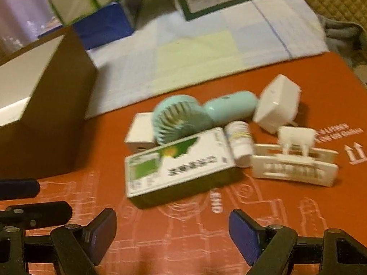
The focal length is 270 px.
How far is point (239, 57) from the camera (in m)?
0.377
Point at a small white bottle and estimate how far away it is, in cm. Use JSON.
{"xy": [240, 140], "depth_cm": 26.1}
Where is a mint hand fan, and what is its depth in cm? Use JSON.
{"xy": [195, 116], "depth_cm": 27.8}
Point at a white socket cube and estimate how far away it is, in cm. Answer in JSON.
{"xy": [278, 103], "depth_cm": 24.5}
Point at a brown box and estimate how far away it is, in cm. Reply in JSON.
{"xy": [4, 131], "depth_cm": 27.3}
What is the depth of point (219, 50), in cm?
40.3
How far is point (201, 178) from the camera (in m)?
0.247
